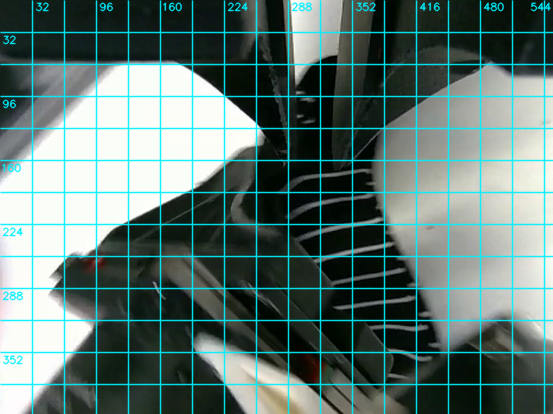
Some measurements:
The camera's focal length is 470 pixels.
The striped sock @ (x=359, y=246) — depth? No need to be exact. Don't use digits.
Eight inches.
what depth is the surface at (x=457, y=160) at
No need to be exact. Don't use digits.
Seven inches.
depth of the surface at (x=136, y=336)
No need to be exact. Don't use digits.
Five inches.
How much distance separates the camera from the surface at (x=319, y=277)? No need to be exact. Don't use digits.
Four inches.
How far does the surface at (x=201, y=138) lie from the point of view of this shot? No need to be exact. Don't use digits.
Ten inches.
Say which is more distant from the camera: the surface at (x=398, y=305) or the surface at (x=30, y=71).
The surface at (x=30, y=71).
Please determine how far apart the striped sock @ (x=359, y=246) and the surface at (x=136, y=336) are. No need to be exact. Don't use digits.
Four inches.
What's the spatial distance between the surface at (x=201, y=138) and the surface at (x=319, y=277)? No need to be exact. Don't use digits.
Six inches.
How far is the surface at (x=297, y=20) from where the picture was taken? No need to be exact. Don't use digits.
Eight inches.
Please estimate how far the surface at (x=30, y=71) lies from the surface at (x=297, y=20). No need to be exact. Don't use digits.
Nine inches.
